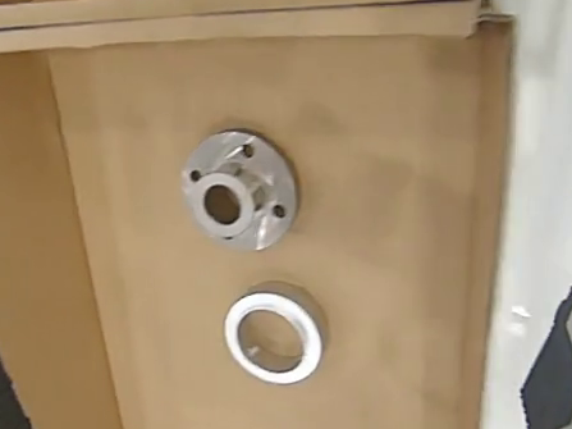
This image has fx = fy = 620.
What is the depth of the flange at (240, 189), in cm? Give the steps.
Real size ≈ 5.5 cm
Edges: (217, 133), (265, 247)
Size in pixels = √((265 − 217)² + (247 − 133)²) = 124 px
Depth = focal length × real size / size in pixels = 620 × 5.5 / 124 = 27.5 cm
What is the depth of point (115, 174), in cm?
30.6
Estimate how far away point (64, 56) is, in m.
0.289
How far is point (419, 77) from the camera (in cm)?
23.0
